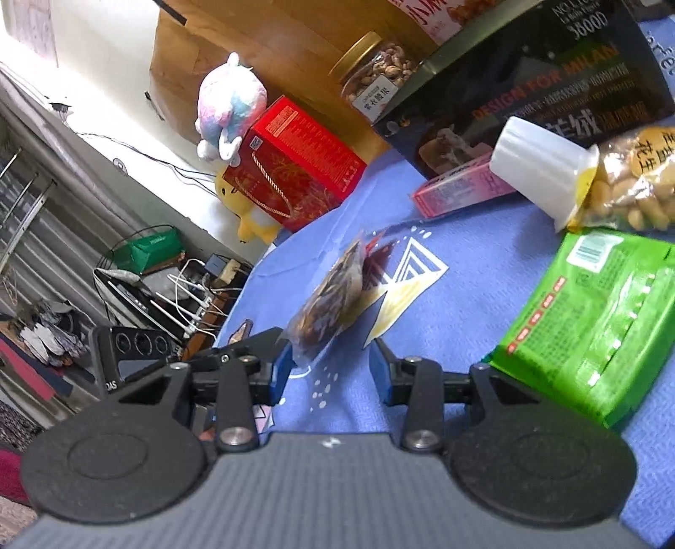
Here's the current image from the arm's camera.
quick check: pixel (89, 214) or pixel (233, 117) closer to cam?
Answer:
Looks like pixel (233, 117).
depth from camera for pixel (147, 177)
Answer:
About 79.5 cm.
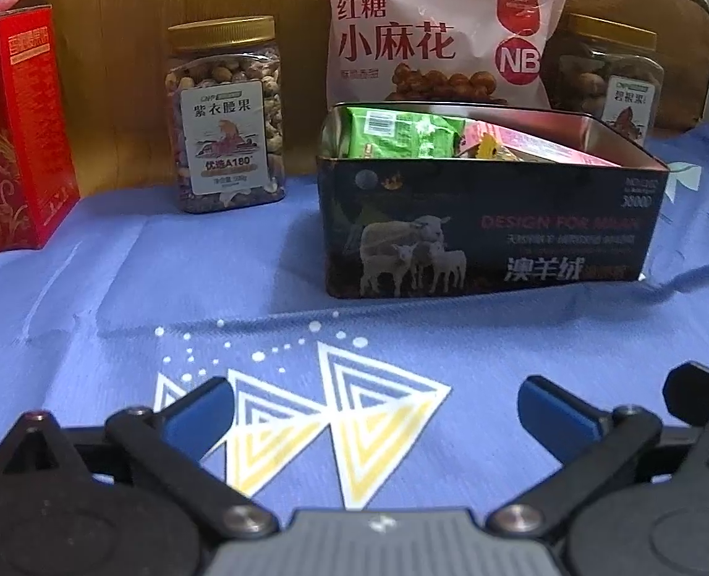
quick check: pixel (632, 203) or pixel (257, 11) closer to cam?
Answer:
Looks like pixel (632, 203).
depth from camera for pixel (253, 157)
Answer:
About 34.7 cm.
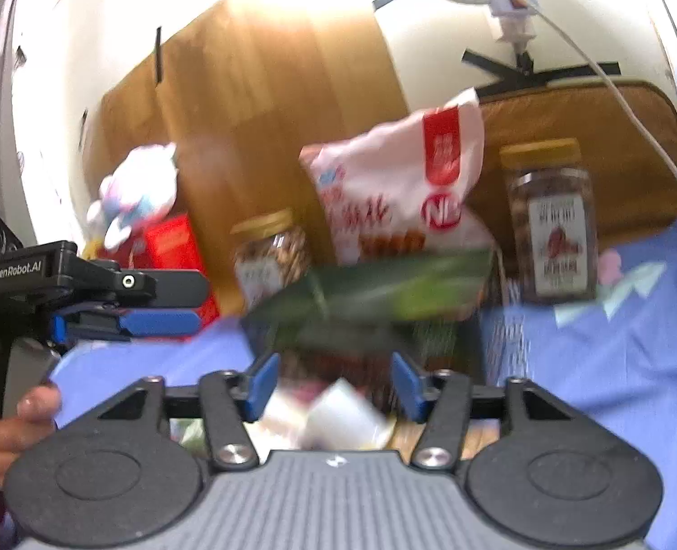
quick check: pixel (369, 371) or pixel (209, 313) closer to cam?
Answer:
Looks like pixel (369, 371).
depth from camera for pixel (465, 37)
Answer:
About 31.6 cm.
